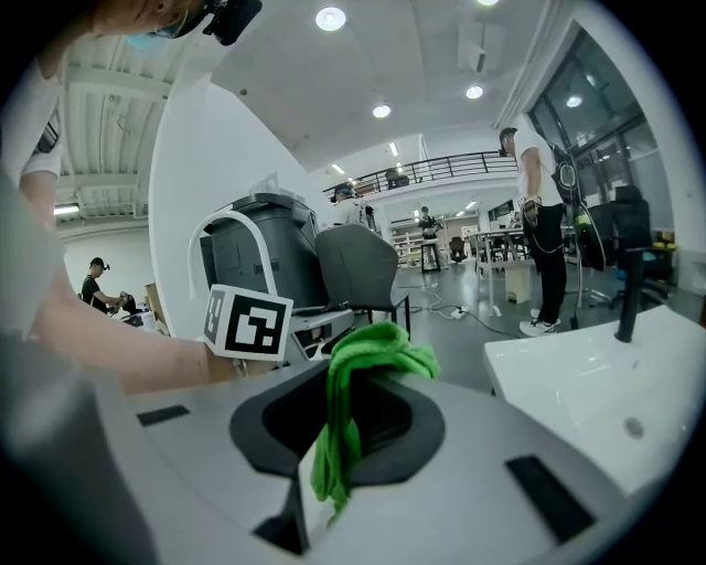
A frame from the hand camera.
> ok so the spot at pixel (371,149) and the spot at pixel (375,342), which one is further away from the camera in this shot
The farther one is the spot at pixel (371,149).
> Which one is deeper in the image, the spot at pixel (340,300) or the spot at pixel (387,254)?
The spot at pixel (340,300) is deeper.
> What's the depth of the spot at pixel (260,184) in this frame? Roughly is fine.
It's 1.89 meters away.
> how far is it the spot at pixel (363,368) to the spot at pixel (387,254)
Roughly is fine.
It's about 0.67 meters.
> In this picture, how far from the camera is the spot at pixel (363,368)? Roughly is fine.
Approximately 0.09 meters.
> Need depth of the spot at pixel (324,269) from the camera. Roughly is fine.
The spot at pixel (324,269) sits about 0.86 meters away.
